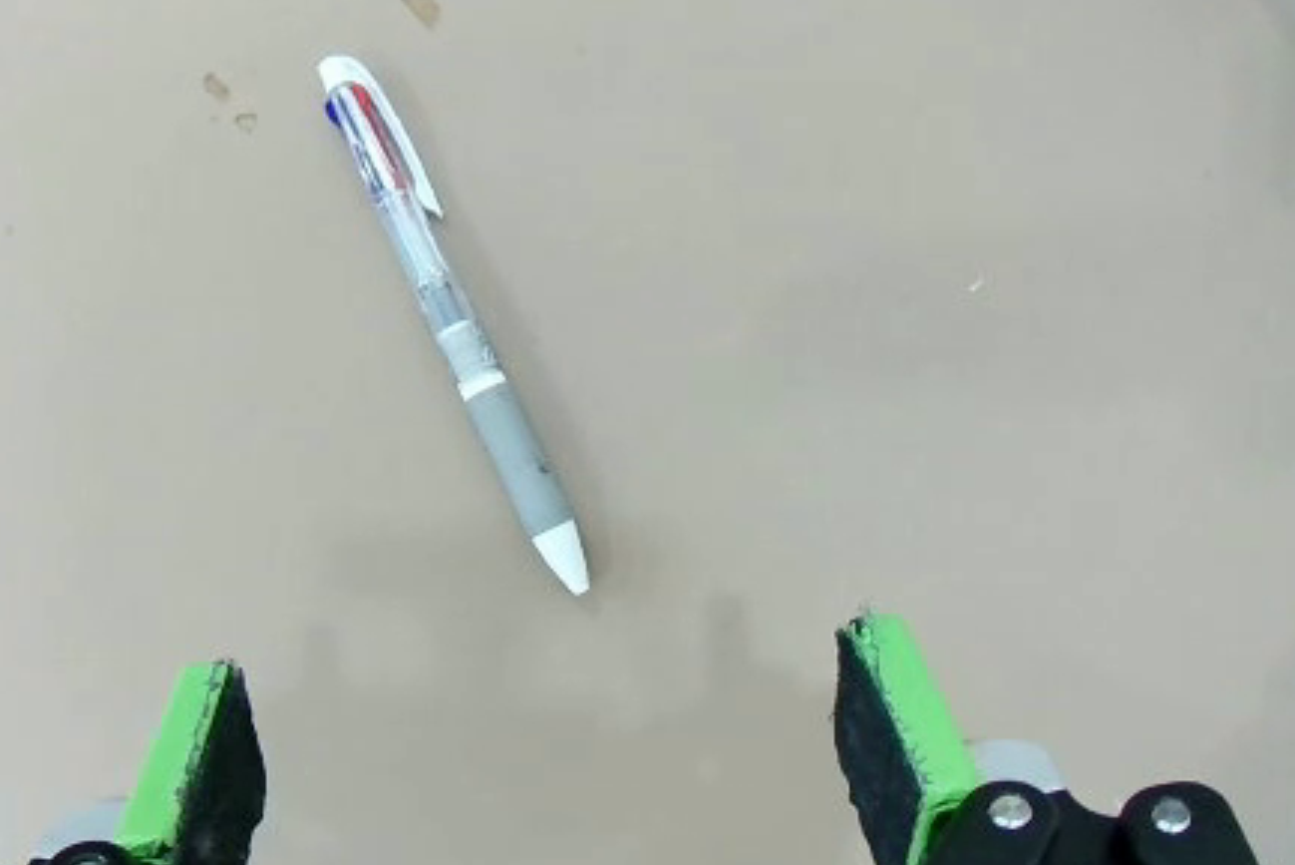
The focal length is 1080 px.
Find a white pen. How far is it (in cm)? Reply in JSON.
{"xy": [453, 321], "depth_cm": 24.8}
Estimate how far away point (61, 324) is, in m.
0.27
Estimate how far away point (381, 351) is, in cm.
25.8
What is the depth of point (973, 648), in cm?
22.8
